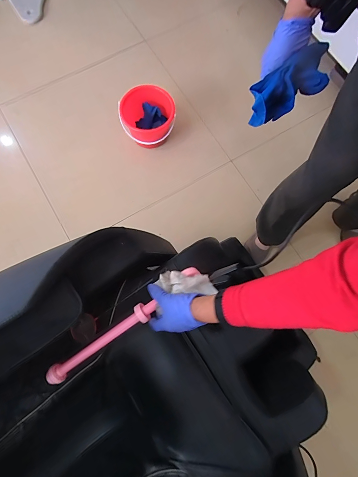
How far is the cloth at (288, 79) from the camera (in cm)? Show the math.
Endpoints: (328, 43), (250, 125)
True span ~ 23.1 cm
Span in pixels = sqrt((328 - 250)**2 + (125 - 43)**2) = 113 px
Focal length ~ 280 px
Distance = focal length * true span / span in pixels = 280 * 23.1 / 113 = 57.2 cm
